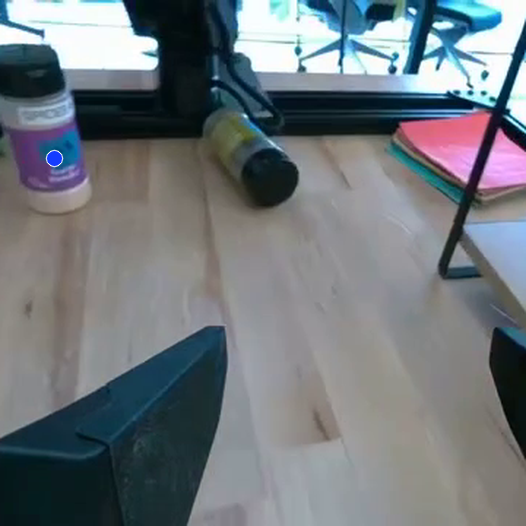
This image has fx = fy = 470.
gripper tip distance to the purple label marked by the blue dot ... 309mm
